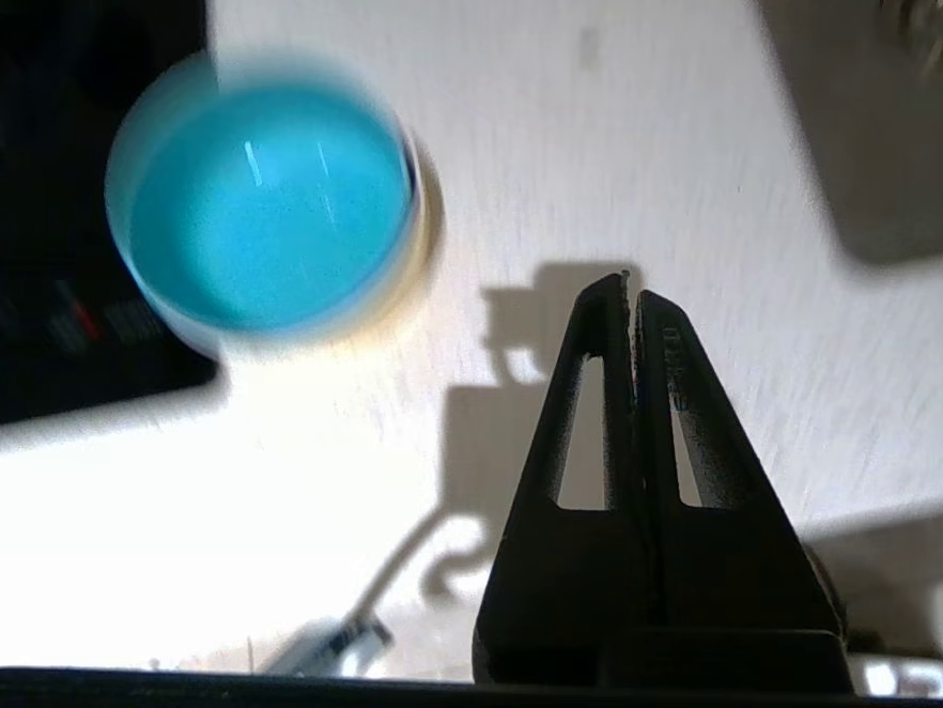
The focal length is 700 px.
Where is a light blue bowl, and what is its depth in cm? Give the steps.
Position in the image: (258, 185)
Edges: (236, 83), (289, 330)
Span in the image = sqrt((289 - 236)**2 + (330 - 83)**2) = 253 px
Real span ~ 10.3 cm
Distance = focal length * real span / span in the image = 700 * 10.3 / 253 = 28.5 cm
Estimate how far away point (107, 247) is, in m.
0.332
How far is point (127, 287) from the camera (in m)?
0.326
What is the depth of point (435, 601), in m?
0.281
